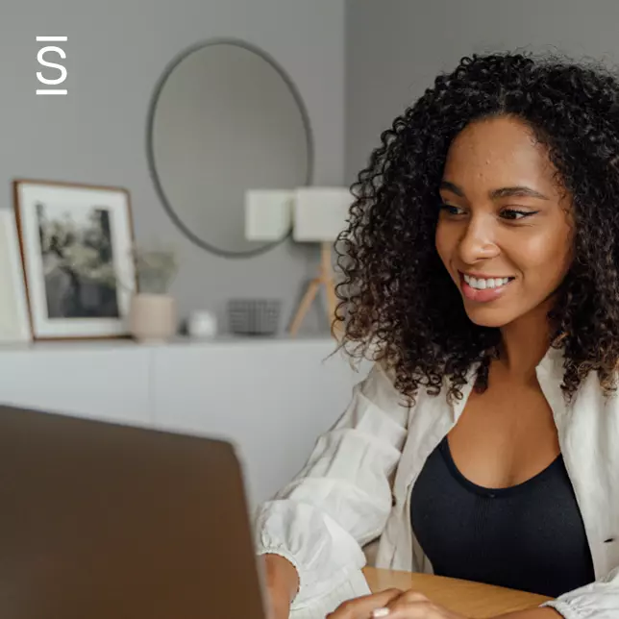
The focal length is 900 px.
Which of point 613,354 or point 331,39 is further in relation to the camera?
point 331,39

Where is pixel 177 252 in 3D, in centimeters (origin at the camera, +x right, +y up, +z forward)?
(-51, 22, 349)

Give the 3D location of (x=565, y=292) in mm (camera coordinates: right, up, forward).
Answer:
(381, 25, 1334)

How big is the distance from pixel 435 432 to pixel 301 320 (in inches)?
97.3

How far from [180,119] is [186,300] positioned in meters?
0.73

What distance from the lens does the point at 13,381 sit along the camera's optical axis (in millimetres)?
2789

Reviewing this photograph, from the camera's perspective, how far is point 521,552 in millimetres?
1313

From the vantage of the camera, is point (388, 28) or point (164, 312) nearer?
point (164, 312)

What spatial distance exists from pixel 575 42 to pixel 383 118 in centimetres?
102

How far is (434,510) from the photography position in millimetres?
1403

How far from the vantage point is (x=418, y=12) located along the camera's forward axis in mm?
3691

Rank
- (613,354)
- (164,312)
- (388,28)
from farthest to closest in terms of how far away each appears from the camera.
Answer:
(388,28), (164,312), (613,354)

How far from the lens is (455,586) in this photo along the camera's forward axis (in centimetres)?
131

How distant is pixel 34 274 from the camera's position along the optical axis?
10.3 ft

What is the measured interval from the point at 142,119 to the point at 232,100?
0.44 meters

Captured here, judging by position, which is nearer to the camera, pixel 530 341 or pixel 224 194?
pixel 530 341

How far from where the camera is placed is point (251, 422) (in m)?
3.28

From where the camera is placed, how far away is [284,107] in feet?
13.0

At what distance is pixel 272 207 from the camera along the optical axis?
150 inches

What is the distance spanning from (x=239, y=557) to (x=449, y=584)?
0.91m

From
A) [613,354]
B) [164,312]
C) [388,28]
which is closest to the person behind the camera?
[613,354]

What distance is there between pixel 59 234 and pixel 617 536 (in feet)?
8.01

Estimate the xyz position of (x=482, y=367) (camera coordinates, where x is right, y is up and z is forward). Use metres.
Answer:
(0.29, -0.10, 1.49)
